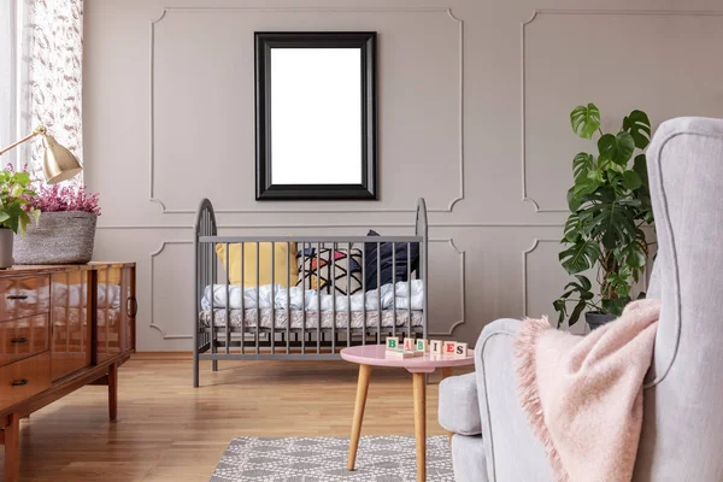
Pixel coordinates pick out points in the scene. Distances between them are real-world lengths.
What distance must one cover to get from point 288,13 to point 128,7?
0.93 m

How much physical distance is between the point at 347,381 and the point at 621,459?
2679mm

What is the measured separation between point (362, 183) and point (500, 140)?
850 millimetres

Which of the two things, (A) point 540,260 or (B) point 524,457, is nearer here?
(B) point 524,457

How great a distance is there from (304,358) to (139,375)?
903mm

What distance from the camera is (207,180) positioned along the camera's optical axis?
167 inches

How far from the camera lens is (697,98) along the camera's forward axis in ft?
14.0

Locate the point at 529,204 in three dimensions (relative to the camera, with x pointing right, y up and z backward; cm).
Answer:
(98, 21, -423)

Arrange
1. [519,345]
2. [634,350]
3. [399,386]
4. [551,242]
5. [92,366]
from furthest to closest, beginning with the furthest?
[551,242] → [399,386] → [92,366] → [519,345] → [634,350]

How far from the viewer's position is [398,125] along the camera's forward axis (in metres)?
4.23

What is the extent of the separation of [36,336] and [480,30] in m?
3.14

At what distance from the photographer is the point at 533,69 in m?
4.25

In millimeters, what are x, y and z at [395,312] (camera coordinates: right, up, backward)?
(160, -334, -3383)

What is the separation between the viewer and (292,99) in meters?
4.22

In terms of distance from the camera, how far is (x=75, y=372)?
229cm

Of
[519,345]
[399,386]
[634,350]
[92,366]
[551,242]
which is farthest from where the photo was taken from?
[551,242]

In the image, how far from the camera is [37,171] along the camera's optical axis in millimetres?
3467

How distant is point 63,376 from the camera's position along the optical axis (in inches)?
85.9

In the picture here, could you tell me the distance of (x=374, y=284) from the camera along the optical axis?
3768 millimetres

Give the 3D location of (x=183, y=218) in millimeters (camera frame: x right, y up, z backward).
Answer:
(-1036, 130, -4230)

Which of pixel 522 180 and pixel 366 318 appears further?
pixel 522 180

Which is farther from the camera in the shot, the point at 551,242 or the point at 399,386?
the point at 551,242

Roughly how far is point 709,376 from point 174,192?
12.3 ft
